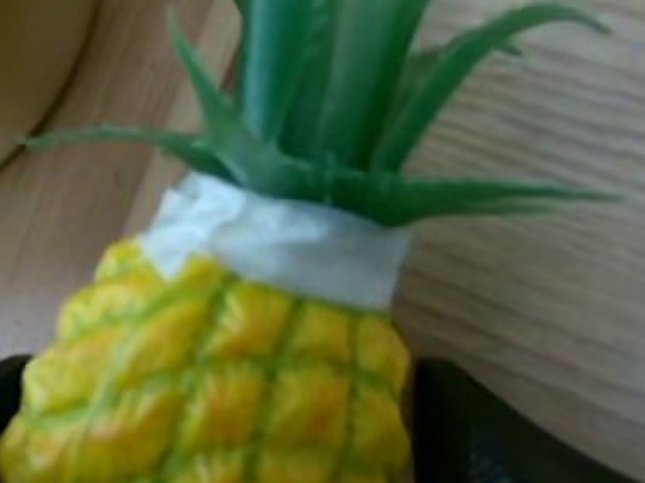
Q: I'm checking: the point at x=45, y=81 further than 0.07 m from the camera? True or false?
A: true
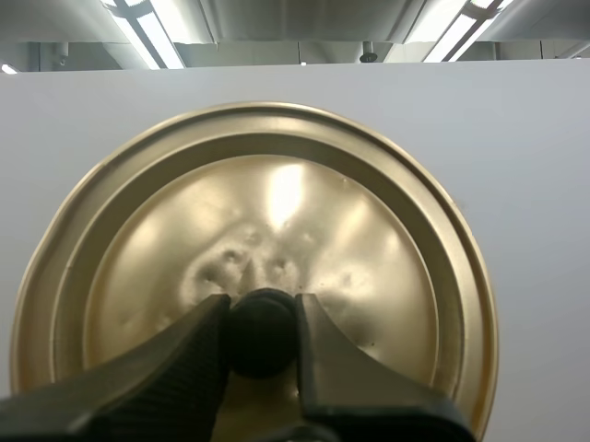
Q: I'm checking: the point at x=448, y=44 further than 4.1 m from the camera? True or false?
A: false
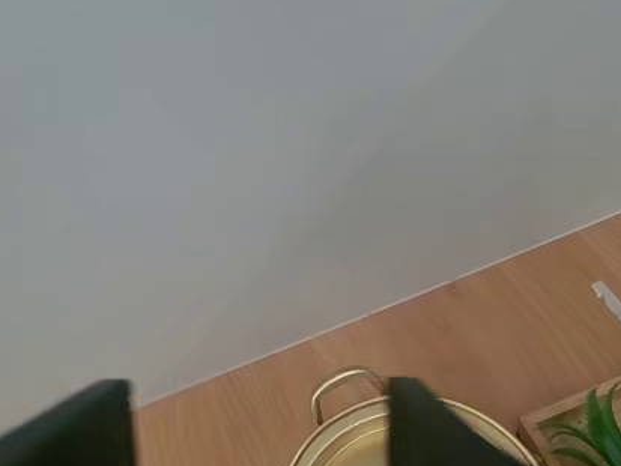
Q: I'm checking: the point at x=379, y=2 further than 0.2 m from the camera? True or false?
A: true
